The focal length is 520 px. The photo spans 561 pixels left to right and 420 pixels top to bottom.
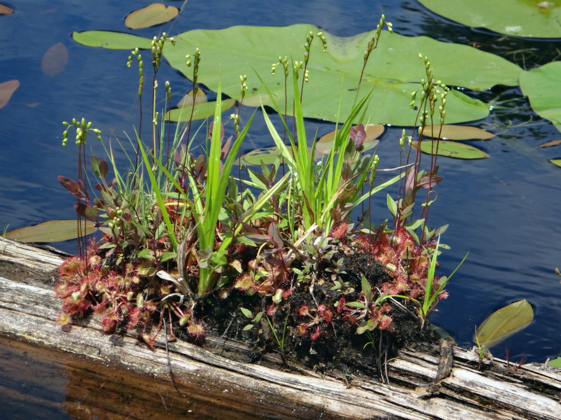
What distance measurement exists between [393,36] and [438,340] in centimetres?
276

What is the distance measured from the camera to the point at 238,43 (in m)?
3.82

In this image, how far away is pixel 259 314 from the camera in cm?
172

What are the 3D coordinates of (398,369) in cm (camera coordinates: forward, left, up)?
(174, -39, -53)

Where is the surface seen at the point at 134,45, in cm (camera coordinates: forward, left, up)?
(385, 107, 121)

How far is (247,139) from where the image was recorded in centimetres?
325

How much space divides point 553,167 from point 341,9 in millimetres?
2323

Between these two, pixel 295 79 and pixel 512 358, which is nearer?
pixel 295 79

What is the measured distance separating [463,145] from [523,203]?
529 mm

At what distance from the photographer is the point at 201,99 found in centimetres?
350

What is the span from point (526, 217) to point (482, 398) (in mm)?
1466

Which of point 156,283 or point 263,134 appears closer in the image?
point 156,283

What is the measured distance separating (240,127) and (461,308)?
173 cm

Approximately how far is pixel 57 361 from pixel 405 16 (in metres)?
3.92

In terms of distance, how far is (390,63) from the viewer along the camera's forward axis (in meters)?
3.65

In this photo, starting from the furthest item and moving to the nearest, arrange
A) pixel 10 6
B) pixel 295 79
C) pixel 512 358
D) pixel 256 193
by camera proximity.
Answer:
pixel 10 6
pixel 256 193
pixel 512 358
pixel 295 79

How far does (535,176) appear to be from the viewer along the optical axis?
10.1ft

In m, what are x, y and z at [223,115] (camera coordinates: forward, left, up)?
(3.33, 0.36, 0.60)

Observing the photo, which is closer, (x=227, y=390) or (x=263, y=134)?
(x=227, y=390)

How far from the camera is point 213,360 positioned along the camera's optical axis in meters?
1.75

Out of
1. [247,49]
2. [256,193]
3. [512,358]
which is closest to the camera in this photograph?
[512,358]

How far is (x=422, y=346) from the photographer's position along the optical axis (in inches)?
70.2

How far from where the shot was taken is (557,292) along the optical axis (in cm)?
247
